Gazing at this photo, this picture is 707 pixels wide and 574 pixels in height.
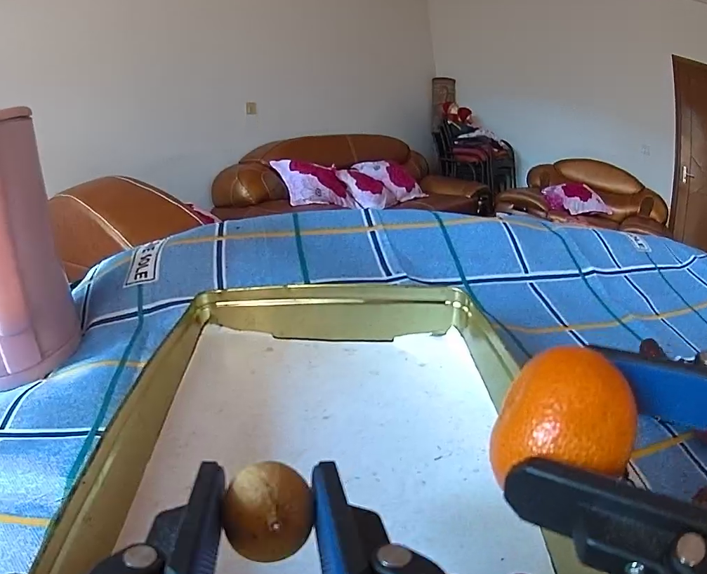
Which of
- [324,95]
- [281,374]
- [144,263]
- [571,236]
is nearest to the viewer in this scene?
[281,374]

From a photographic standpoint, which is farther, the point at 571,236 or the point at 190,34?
the point at 190,34

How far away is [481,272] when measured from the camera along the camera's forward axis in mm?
423

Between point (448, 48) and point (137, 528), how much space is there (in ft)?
16.40

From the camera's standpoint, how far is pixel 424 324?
31.9cm

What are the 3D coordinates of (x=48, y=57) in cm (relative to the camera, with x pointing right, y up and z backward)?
(-151.2, 136.2, -165.0)

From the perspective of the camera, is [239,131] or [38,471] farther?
[239,131]

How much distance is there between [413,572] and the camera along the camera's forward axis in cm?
6.7

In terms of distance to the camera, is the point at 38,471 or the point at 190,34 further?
the point at 190,34

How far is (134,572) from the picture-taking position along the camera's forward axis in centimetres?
5.7

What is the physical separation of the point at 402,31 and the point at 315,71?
54.30 inches

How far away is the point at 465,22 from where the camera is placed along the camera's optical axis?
12.796ft

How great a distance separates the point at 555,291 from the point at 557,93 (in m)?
4.16

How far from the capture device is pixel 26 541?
0.442ft

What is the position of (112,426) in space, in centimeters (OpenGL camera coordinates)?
(-10.3, -5.8, -15.6)

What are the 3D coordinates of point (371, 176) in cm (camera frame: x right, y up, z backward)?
(14.2, 77.5, -295.0)

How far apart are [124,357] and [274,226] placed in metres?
0.21

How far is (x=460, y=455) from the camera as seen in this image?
0.21 metres

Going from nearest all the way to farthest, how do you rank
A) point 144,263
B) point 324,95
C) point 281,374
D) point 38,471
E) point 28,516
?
1. point 28,516
2. point 38,471
3. point 281,374
4. point 144,263
5. point 324,95

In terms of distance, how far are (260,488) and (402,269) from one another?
0.33 metres

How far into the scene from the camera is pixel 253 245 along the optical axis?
0.41 meters

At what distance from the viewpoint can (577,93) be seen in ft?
11.37

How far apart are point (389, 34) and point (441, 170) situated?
4.811 feet
